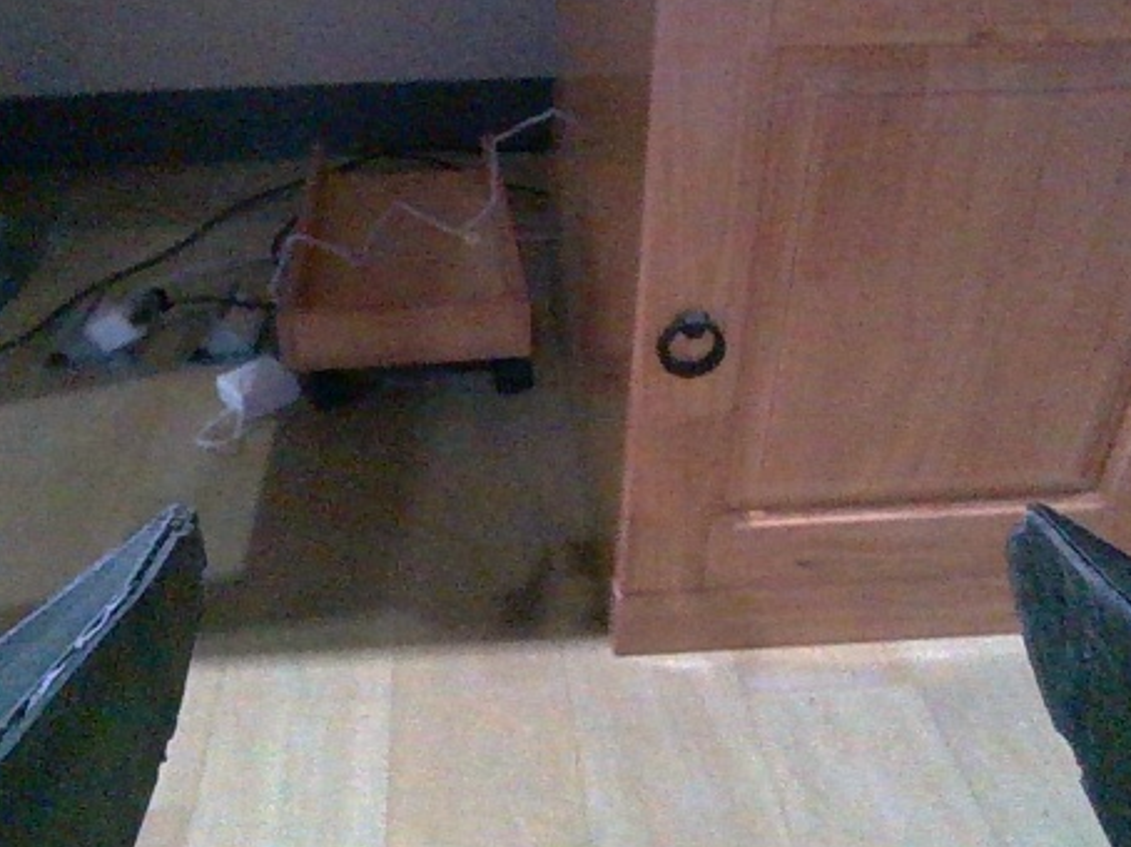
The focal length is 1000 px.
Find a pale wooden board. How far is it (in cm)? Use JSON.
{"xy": [683, 810], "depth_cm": 64.9}
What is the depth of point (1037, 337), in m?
0.62
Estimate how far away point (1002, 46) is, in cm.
52.0
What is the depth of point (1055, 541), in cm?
9.3
